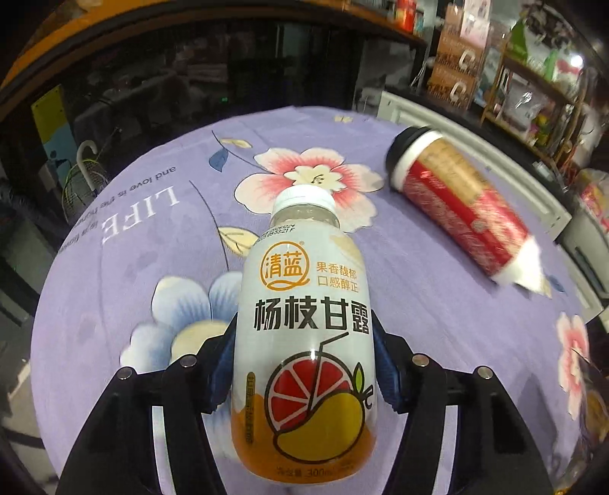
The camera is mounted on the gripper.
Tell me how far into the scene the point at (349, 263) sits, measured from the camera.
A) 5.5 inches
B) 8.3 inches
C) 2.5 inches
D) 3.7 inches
D
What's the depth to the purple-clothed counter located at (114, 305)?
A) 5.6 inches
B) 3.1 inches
A
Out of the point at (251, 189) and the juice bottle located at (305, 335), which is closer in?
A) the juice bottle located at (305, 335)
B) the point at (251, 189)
A
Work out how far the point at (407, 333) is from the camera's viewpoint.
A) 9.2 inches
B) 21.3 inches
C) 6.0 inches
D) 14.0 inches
C
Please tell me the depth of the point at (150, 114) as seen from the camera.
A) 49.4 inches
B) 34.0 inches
B
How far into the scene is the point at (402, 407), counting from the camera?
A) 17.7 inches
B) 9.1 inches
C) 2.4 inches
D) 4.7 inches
C
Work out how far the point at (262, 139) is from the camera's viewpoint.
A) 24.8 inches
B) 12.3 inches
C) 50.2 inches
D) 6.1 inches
B
